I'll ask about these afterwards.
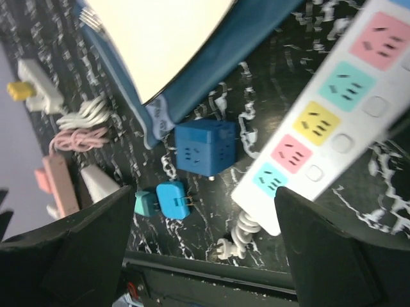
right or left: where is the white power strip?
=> right
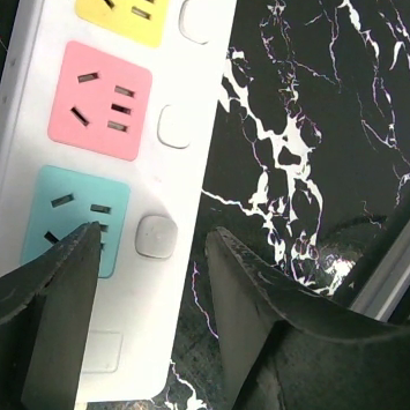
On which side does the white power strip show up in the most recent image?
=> left
